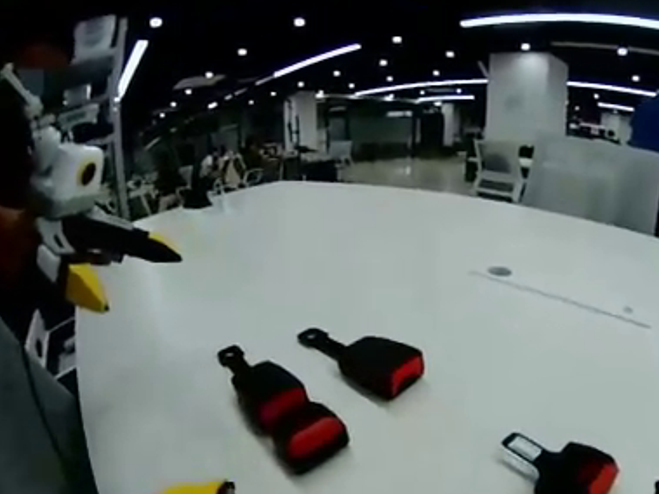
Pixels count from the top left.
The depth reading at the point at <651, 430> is 183mm.
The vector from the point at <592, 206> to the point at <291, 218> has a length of 906mm.
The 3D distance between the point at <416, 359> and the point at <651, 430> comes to 220mm.
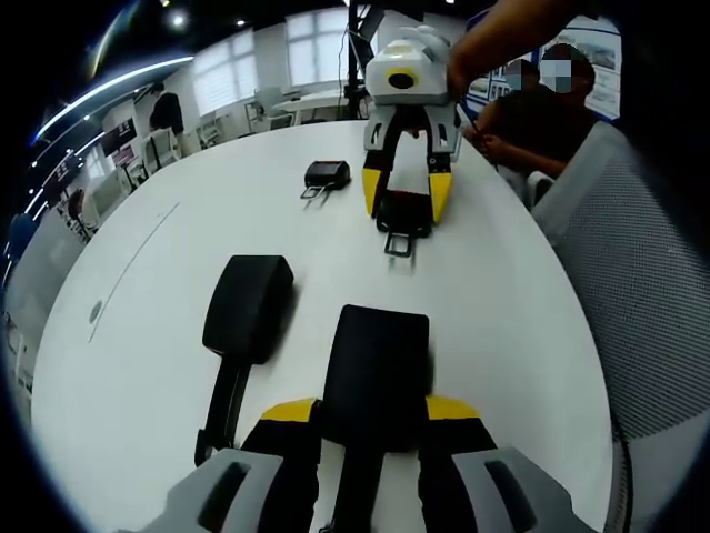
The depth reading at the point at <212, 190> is 343mm.
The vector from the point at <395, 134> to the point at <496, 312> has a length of 201mm.
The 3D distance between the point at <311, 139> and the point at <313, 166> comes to 260mm.
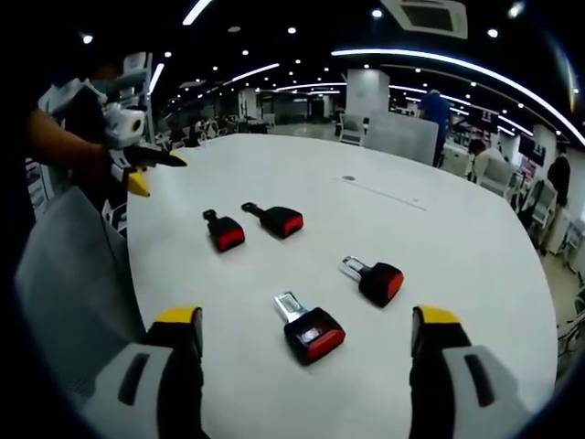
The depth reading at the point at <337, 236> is 324mm.
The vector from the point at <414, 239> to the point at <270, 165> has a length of 546mm.
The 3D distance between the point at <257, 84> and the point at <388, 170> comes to 6982mm.
